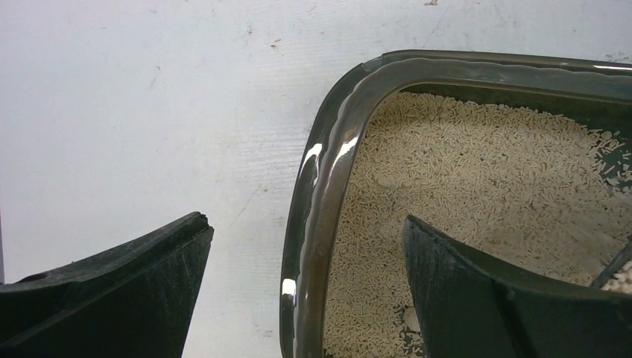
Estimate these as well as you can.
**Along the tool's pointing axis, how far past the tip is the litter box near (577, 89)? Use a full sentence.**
The litter box lies ahead of the gripper tips, along the gripper axis, by 6.8 cm.

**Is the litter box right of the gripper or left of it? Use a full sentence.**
To line up with the litter box, the gripper must shift right.

